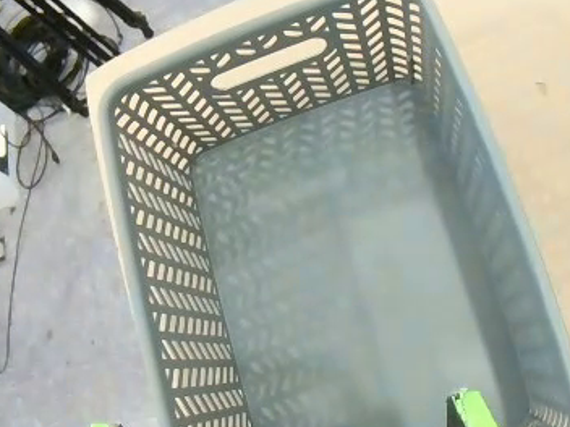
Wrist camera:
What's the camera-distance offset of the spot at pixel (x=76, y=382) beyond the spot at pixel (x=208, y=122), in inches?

approx. 39.5 inches

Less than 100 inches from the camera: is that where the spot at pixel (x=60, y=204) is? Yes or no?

yes

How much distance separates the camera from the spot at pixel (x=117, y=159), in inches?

approx. 14.5 inches

